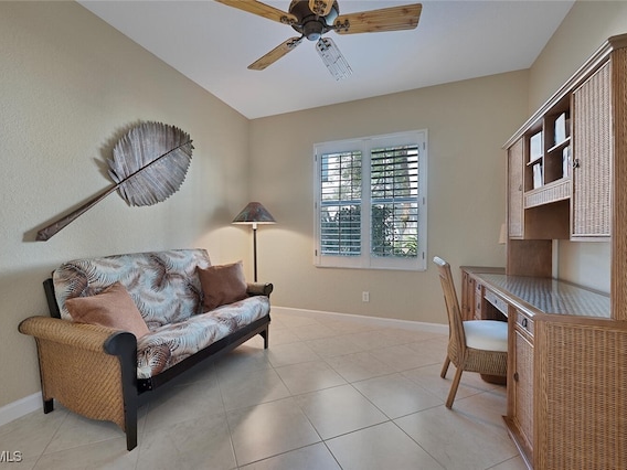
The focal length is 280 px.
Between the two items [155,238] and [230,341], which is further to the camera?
[155,238]

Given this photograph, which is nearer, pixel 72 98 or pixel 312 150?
pixel 72 98

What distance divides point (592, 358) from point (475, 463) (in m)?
0.74

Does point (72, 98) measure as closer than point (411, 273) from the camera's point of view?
Yes

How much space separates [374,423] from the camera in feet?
5.58

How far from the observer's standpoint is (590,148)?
4.50ft

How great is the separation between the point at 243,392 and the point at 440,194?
2.78 meters

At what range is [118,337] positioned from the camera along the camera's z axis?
139 cm

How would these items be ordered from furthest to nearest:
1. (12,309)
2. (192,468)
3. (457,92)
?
(457,92) → (12,309) → (192,468)

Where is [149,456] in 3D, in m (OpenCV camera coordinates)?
(-0.84, 1.12, 1.38)

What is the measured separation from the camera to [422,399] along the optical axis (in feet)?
6.39

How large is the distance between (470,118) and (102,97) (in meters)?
3.51

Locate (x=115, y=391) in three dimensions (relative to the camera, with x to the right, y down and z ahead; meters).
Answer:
(-1.06, 0.83, 1.44)

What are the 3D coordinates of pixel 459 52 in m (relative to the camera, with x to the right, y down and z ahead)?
(1.33, -1.67, 2.64)

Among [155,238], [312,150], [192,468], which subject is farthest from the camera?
[312,150]

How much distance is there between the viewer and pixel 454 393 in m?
1.84

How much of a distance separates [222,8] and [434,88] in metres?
2.37

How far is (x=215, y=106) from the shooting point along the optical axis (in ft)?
11.1

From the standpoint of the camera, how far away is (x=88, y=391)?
152cm

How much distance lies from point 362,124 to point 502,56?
1448 mm

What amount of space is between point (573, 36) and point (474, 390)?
268 centimetres

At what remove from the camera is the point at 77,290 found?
1746mm

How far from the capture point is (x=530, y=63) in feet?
9.34
